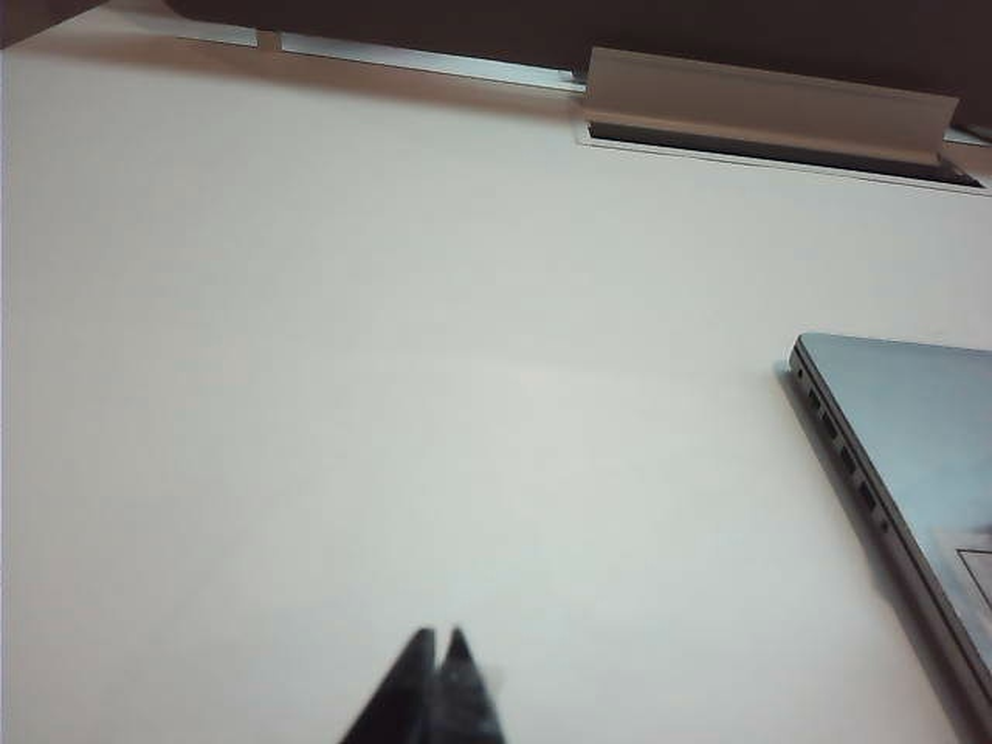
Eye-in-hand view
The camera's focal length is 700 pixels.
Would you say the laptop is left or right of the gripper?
right
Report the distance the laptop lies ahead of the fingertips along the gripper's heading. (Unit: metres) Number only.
0.212
